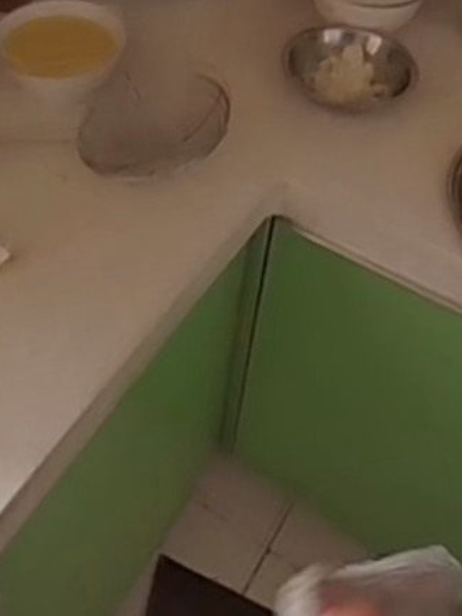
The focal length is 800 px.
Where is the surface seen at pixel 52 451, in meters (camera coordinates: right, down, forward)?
(-0.141, 0.110, 0.641)

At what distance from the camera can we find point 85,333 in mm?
692

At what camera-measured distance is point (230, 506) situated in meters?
1.46

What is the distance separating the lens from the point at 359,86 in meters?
0.89

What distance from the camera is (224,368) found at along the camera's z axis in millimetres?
1183

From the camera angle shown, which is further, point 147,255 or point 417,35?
point 417,35

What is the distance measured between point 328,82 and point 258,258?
23.4 centimetres

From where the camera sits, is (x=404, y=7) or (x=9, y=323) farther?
(x=404, y=7)

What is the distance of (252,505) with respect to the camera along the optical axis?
1.47 metres

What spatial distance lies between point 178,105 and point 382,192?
22.4cm

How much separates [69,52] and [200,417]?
23.38 inches

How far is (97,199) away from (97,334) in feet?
0.49

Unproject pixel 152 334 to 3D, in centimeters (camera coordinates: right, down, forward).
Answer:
(-7.0, 2.1, 71.0)

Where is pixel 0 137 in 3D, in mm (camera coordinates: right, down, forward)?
(-242, -178, 801)

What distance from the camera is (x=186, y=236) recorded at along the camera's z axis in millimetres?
745

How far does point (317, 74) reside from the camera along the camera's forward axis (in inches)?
35.54

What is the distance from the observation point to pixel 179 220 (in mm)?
754

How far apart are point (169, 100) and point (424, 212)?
27.8 centimetres

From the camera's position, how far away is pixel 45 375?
674 millimetres

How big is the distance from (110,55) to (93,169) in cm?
14.5

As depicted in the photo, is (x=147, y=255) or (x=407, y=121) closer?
(x=147, y=255)
